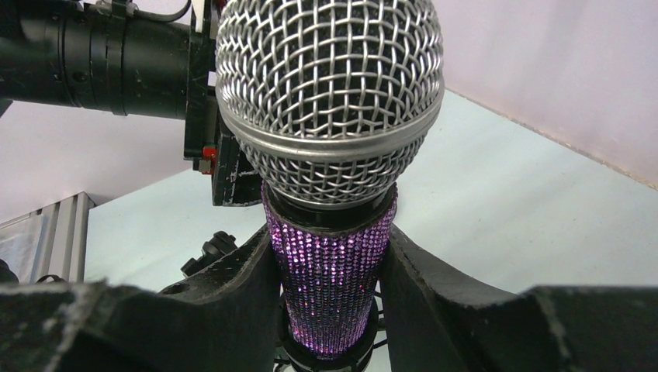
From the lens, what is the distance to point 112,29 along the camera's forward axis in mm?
167

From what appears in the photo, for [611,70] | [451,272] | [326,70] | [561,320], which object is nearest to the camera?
[561,320]

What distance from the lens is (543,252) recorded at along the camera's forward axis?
381 mm

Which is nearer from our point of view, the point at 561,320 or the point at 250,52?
the point at 561,320

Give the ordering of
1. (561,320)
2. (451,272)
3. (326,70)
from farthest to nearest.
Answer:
(451,272) → (326,70) → (561,320)

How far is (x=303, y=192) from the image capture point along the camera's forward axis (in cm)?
7.8

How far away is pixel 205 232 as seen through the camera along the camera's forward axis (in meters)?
0.485

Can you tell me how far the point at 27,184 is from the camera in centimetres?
55.8

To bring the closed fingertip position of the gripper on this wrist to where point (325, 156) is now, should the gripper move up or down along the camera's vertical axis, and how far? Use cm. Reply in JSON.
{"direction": "up", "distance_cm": 2.3}

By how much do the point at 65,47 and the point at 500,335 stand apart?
211 millimetres

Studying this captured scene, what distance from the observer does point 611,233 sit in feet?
1.264

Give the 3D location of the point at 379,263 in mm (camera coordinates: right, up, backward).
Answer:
(16, -25, -111)

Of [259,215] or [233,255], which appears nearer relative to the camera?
[233,255]

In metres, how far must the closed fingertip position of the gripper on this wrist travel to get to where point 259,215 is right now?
0.362

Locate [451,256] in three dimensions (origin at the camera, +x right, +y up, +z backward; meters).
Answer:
(0.143, -0.082, -0.396)

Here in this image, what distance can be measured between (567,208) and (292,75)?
475mm

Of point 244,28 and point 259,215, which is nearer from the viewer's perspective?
point 244,28

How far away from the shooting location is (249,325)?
8.2 cm

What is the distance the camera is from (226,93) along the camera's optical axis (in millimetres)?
71

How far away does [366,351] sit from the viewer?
15.9 centimetres

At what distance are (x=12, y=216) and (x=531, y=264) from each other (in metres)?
0.805

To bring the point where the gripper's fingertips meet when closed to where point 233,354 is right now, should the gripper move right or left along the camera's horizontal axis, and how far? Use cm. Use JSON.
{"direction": "left", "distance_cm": 2.0}

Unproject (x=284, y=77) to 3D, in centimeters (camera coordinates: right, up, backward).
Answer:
(-0.9, 2.0, -6.2)

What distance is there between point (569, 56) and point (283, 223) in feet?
1.826

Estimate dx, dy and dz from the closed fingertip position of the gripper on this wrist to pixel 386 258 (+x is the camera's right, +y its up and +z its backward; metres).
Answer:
(0.019, -0.008, 0.033)

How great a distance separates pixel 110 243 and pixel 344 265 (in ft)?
1.729

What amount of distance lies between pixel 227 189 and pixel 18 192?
600 mm
